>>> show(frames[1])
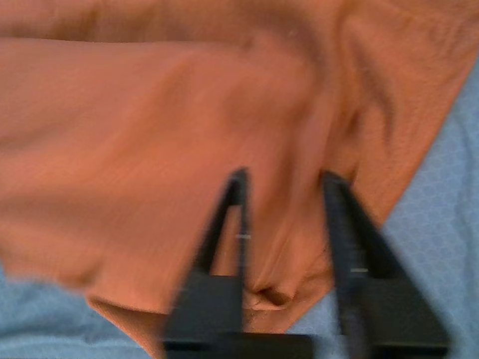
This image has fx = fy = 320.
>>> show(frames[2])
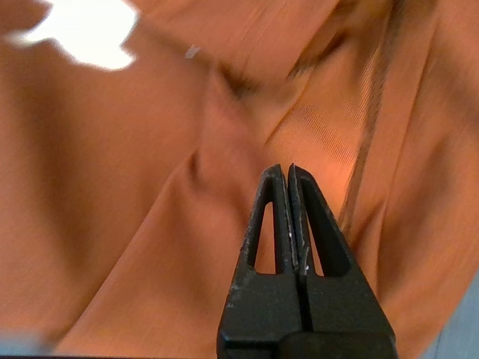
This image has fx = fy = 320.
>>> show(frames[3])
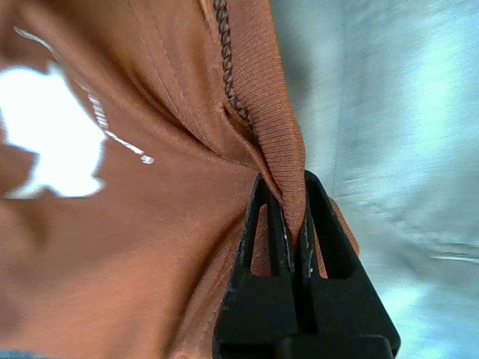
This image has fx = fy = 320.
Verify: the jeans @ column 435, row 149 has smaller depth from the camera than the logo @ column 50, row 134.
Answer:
Yes.
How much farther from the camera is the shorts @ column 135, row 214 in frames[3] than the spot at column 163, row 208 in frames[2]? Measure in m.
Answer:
0.036 m.
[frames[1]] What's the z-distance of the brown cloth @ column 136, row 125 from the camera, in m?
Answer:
0.179 m.
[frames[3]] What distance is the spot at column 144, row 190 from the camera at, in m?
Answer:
0.180 m.
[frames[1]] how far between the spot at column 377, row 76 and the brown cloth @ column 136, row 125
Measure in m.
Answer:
0.138 m.
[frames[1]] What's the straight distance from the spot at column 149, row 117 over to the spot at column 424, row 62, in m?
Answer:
0.158 m.
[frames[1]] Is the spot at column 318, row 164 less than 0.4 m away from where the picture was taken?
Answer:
Yes.
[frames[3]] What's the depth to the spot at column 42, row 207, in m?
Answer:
0.201 m.
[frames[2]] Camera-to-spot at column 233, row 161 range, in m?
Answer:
0.151 m.
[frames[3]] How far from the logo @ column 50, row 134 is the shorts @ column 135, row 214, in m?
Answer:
0.065 m.
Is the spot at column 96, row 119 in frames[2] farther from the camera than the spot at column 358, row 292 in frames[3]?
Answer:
Yes.
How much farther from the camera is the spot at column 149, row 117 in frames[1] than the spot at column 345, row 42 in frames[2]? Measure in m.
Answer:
0.030 m.
